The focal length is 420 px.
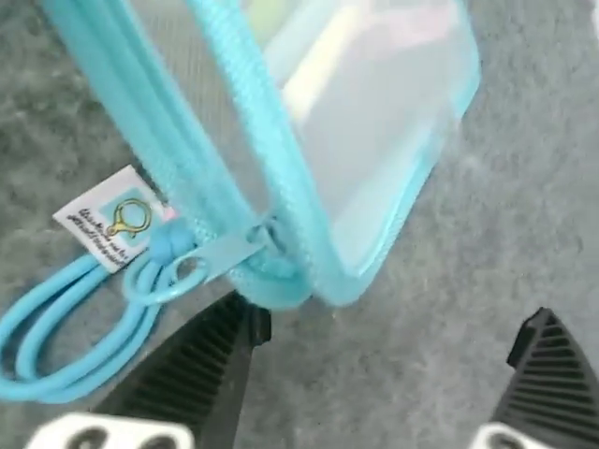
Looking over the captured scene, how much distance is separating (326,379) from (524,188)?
181mm

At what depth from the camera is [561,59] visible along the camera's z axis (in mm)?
301

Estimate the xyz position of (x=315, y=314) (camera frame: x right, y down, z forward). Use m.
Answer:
(0.003, 0.042, 0.196)

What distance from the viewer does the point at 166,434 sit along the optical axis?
0.072 m

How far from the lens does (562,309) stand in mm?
289

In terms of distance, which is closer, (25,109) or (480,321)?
(25,109)

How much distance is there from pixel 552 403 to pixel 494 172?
0.662 feet

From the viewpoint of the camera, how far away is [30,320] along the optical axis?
0.463 ft

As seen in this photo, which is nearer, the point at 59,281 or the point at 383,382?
the point at 59,281

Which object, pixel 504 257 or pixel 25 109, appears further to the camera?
pixel 504 257

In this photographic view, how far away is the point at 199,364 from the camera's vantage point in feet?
0.306

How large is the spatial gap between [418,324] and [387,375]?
32mm

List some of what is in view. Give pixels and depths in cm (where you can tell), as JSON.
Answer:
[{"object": "pouch", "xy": [356, 179]}, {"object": "small tag", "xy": [108, 218], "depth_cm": 15.4}]

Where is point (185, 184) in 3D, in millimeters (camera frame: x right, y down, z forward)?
(-30, -10, 104)

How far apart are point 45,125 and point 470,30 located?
0.745 feet

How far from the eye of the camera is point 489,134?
26.0 cm

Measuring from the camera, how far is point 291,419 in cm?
18.7

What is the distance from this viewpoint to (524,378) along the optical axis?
0.091m
